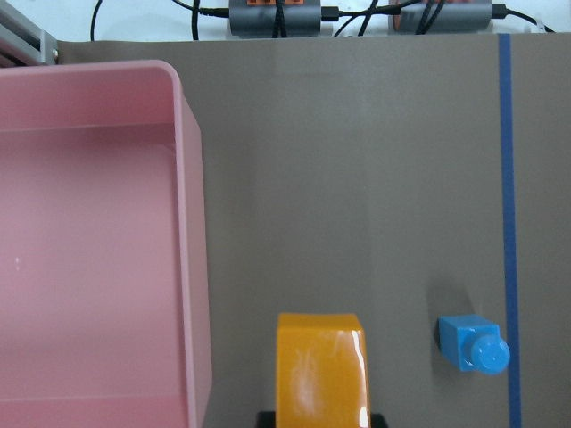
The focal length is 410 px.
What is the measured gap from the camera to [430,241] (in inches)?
13.29

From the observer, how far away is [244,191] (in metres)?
0.339

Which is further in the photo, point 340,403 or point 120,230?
point 120,230

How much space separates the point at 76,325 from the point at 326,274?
0.208 m

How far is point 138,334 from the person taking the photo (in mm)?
334

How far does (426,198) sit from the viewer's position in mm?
339

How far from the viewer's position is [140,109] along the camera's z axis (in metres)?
0.309

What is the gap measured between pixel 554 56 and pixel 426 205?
0.165 m

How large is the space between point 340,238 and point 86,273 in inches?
8.21

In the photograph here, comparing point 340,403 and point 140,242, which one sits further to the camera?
point 140,242

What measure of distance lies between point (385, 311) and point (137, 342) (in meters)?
0.203

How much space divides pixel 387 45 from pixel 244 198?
0.175 meters

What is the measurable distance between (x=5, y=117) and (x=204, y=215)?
16.5 cm

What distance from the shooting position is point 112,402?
32.8 centimetres

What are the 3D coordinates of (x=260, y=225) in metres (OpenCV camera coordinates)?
(-0.021, 0.010, 0.338)

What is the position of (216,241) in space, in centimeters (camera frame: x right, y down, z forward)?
(-5.7, 2.3, 33.7)

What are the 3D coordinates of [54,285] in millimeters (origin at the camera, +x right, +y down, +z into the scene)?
(-189, 60, 336)

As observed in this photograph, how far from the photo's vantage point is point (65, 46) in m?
0.339

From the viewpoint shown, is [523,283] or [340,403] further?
[523,283]

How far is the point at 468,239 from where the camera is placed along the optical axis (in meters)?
0.338

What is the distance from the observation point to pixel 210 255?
0.337m
